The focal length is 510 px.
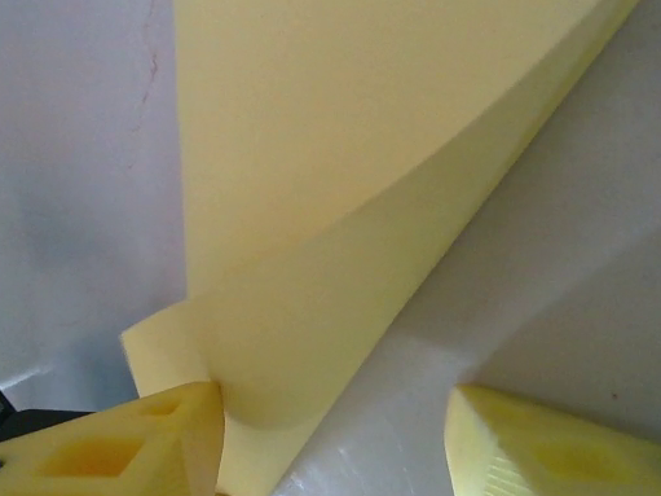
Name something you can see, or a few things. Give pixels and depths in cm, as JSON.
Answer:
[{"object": "sheet", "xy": [333, 148], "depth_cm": 9.2}]

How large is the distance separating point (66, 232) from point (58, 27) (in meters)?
0.07

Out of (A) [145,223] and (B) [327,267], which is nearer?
(B) [327,267]

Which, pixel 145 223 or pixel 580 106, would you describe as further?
pixel 145 223

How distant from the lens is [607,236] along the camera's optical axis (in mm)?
69

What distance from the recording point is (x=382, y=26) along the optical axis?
79 mm

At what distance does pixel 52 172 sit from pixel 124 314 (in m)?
0.05

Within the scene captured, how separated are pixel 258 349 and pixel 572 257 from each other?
0.07m

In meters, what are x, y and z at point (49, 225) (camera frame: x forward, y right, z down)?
(0.180, -0.100, -0.008)

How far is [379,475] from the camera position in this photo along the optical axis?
0.11 m

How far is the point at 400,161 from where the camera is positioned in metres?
0.09

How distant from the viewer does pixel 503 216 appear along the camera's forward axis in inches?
3.03

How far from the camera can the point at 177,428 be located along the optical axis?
74mm

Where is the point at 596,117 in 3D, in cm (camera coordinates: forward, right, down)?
(6.5, 3.5, -1.7)

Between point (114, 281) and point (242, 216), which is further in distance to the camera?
point (114, 281)

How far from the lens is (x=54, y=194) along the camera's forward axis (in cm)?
17.0

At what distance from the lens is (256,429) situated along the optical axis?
0.395ft

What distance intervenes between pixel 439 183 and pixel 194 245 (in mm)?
71
